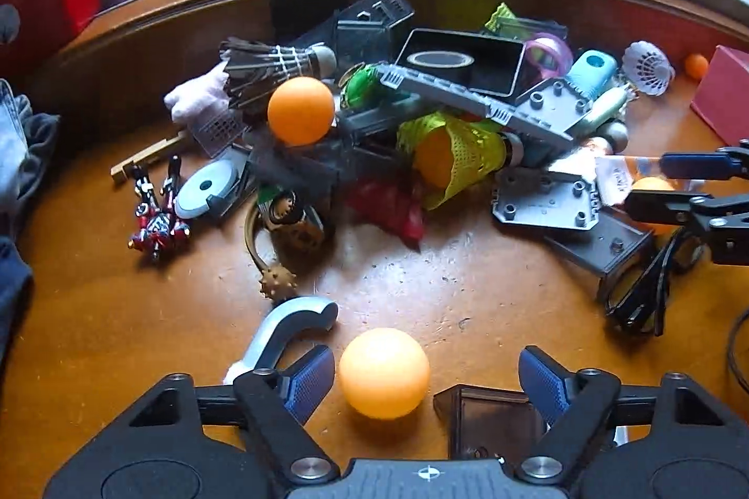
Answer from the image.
(1) Measure the width of the pale orange ball at [383, 369] from the image. Measure in centimetres. No need to be exact. Say it as you would aloud.
Solution: four centimetres
(2) Give an estimate of the distance between the white shuttlecock at [645, 66] and the pink box at [747, 96]. Measure in centimetres. No need to be exact. Say it as you would aloud.
Solution: thirteen centimetres
(3) For this photo, is the white shuttlecock at [645, 66] or the pale orange ball at [383, 369] closer to the camera?
Solution: the pale orange ball
